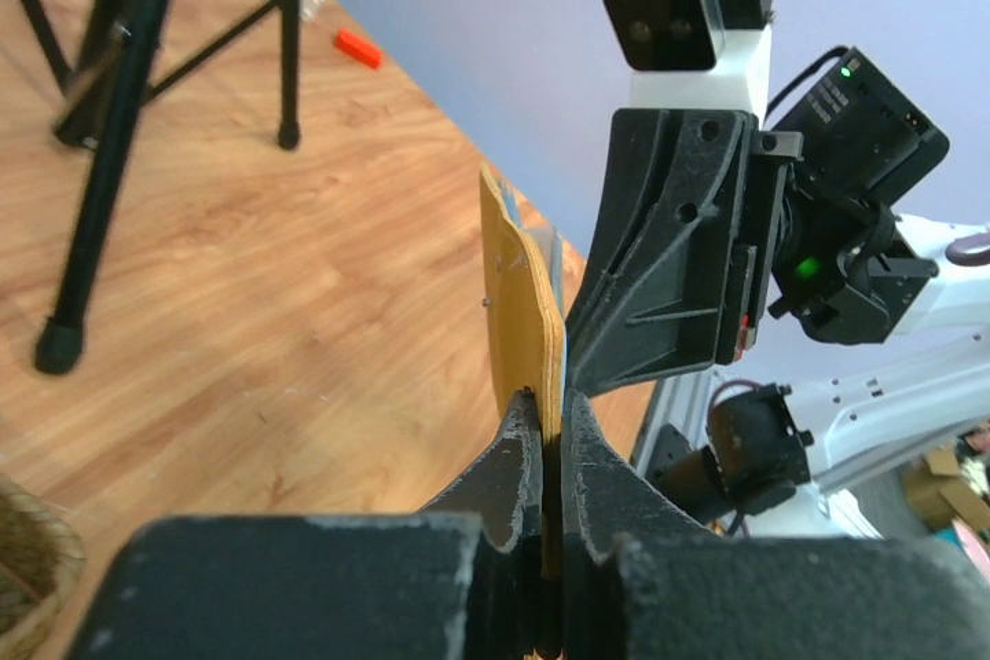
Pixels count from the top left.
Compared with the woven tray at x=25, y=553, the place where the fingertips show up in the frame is higher.
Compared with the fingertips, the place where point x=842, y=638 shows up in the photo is lower.
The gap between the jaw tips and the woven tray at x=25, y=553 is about 222 mm.
